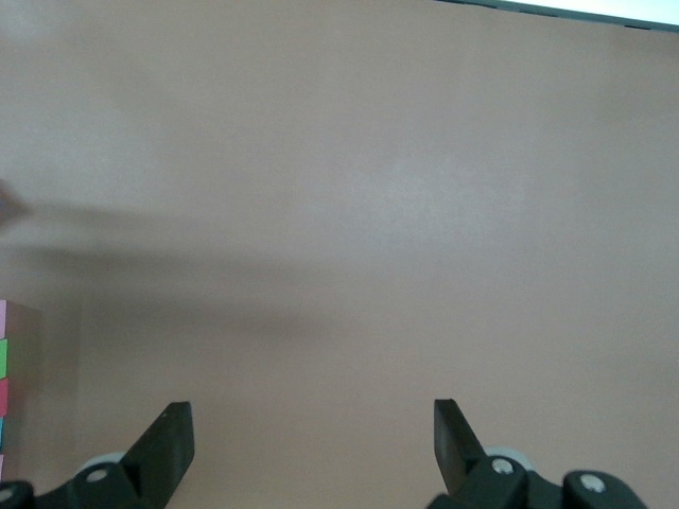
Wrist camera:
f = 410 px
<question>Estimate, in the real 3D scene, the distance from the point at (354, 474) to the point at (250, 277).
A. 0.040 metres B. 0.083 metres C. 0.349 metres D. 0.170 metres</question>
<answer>C</answer>
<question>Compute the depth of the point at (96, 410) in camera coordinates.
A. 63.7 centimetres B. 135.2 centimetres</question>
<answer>A</answer>
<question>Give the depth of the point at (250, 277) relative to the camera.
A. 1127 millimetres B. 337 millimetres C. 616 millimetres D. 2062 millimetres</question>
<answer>C</answer>
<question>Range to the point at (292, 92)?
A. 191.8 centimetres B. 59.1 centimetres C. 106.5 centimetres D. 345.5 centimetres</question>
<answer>B</answer>
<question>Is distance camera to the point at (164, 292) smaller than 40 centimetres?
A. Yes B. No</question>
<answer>B</answer>
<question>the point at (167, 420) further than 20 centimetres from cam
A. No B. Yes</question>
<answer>A</answer>
